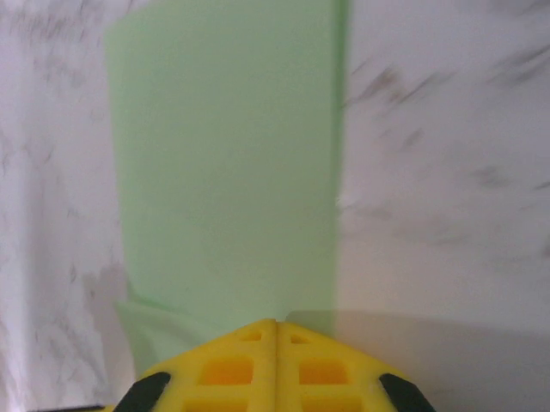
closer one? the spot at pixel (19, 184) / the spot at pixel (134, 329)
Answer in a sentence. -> Out of the spot at pixel (19, 184) and the spot at pixel (134, 329), closest to the camera is the spot at pixel (134, 329).
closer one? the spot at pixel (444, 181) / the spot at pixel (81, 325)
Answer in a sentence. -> Out of the spot at pixel (444, 181) and the spot at pixel (81, 325), closest to the camera is the spot at pixel (444, 181).
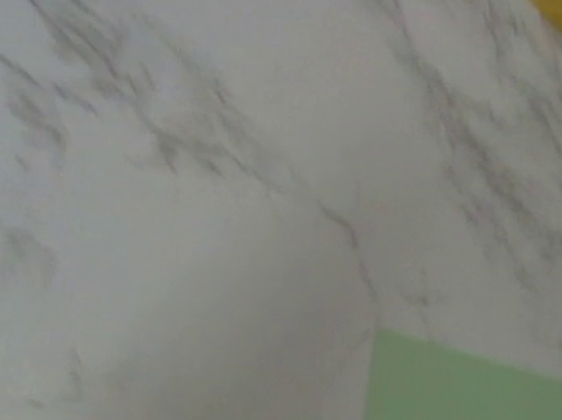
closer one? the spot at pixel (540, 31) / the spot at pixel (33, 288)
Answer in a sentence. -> Out of the spot at pixel (540, 31) and the spot at pixel (33, 288), closest to the camera is the spot at pixel (33, 288).
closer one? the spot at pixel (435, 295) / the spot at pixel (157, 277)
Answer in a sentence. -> Out of the spot at pixel (435, 295) and the spot at pixel (157, 277), closest to the camera is the spot at pixel (157, 277).
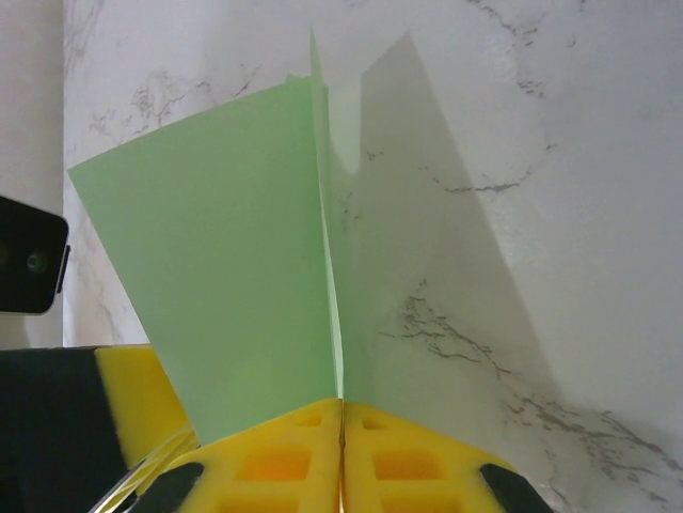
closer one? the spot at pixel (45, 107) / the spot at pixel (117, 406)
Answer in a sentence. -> Out of the spot at pixel (45, 107) and the spot at pixel (117, 406), closest to the camera is the spot at pixel (117, 406).
